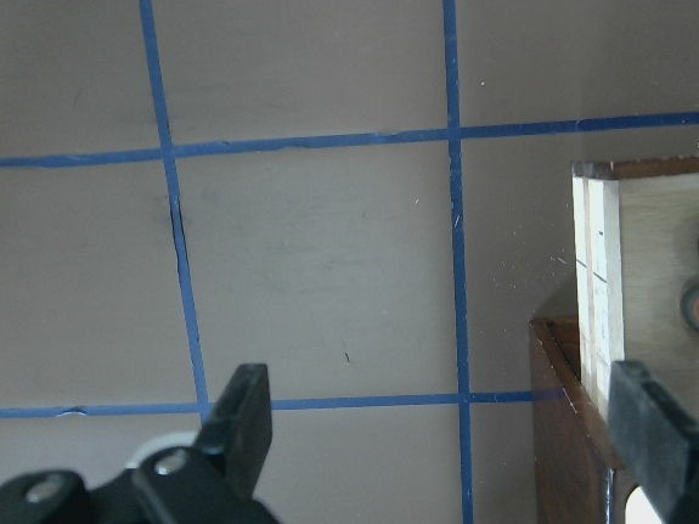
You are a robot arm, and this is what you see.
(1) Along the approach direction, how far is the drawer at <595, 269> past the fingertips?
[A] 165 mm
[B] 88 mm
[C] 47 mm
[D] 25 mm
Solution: [A]
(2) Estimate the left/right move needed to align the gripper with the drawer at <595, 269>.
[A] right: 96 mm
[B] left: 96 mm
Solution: [A]
